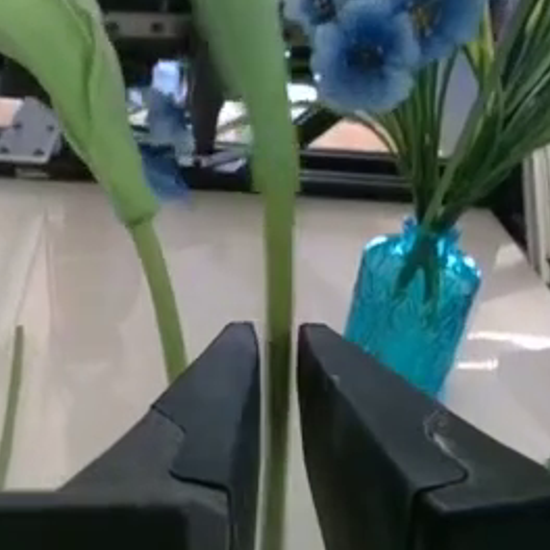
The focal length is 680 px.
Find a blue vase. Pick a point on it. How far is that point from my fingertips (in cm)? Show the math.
Where the fingertips would meet: pixel (277, 357), depth ≈ 11.0 cm
Blue vase: pixel (417, 309), depth ≈ 36.1 cm
Ahead = object depth − fingertip depth = 36.1 − 11.0 = 25.1 cm
Right of the fingertips ≈ 9.8 cm
Down from the fingertips ≈ 1.8 cm
Straight-line distance = √(ahead² + right² + down²) = √(25.1² + 9.8² + 1.8²) = 27.0 cm
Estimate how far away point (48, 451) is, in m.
0.340
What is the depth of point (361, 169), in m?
0.614
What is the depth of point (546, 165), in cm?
53.1
